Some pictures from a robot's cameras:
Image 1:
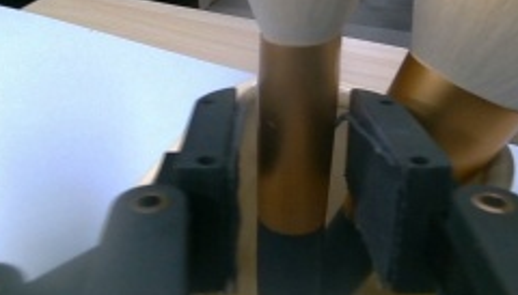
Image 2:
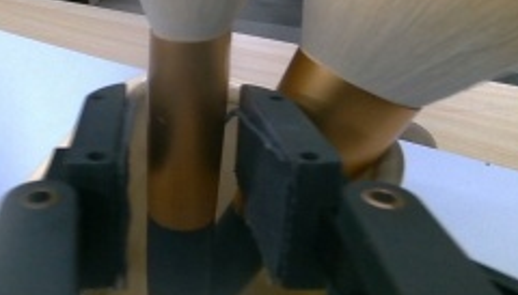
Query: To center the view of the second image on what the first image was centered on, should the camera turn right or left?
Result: left
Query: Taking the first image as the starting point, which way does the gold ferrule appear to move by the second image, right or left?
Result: left
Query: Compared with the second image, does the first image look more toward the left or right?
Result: left
